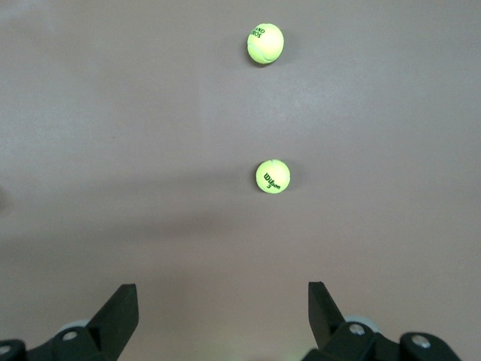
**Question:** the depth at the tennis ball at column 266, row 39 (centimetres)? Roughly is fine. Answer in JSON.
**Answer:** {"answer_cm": 51}

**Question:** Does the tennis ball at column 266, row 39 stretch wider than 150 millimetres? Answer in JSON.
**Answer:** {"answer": false}

